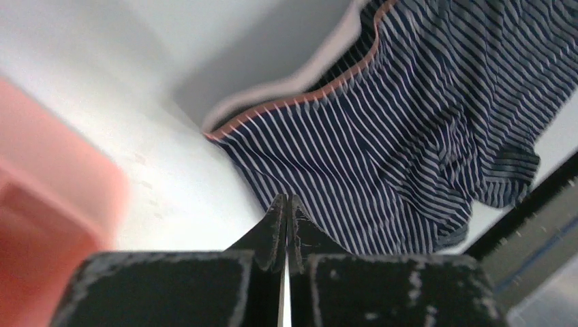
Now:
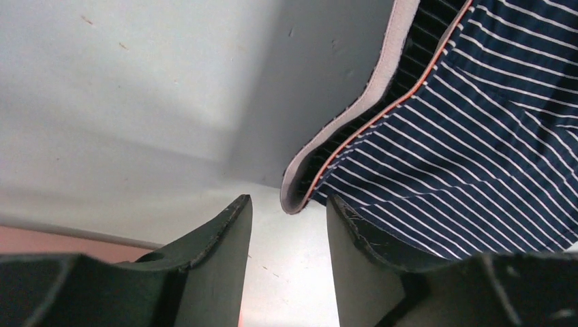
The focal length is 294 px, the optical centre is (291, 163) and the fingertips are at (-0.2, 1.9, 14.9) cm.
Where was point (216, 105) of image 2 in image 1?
[189, 50]
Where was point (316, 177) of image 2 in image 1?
[227, 123]
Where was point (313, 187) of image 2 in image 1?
[224, 131]
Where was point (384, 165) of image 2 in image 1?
[279, 149]
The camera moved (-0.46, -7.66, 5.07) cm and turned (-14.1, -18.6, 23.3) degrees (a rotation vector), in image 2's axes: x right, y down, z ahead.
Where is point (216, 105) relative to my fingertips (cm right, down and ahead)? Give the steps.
Match in image 1: (189, 50)
Lens distortion: small
Without the rotation = (189, 50) rotated by (14.1, 18.6, -23.3) degrees = (229, 7)
Shift in y = 7 − 105 = -98 px
Pixels from centre = 7 − 163 = -156 px
Depth = (focal length × move down − pixels from centre × move ahead) ÷ shift = (294 × (-7.66) − (-156) × 5.07) ÷ (-98) = (-2252.04 − (-790.92)) ÷ (-98) = -1461.12 ÷ (-98) = 14.9 cm
Right of the camera = (x − centre x) × depth ÷ focal length = (216 − 291) × 14.9 ÷ 294 = -3.8 cm
Down from the camera = (y − centre y) × depth ÷ focal length = (105 − 163) × 14.9 ÷ 294 = -2.9 cm
Offset = (right, down, depth) − fingertips = (-3.8, -2.9, 14.9) − (-0.2, 1.9, 14.9) = (-3.6, -4.8, 0.0) cm
Would the fingertips close on that exact spot? no
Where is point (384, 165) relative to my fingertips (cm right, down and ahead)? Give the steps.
Match in image 1: (279, 149)
Lens distortion: small
Without the rotation = (279, 149) rotated by (14.1, 18.6, -23.3) degrees = (355, 60)
Shift in y = 60 − 165 = -105 px
Pixels from centre = 60 − 163 = -103 px
Depth = (focal length × move down − pixels from centre × move ahead) ÷ shift = (294 × (-7.66) − (-103) × 5.07) ÷ (-105) = (-2252.04 − (-522.21)) ÷ (-105) = -1729.83 ÷ (-105) = 16.5 cm
Right of the camera = (x − centre x) × depth ÷ focal length = (384 − 291) × 16.5 ÷ 294 = 5.2 cm
Down from the camera = (y − centre y) × depth ÷ focal length = (165 − 163) × 16.5 ÷ 294 = 0.1 cm
Offset = (right, down, depth) − fingertips = (5.2, 0.1, 16.5) − (-0.2, 1.9, 14.9) = (5.4, -1.8, 1.6) cm
Would the fingertips close on that exact spot? no
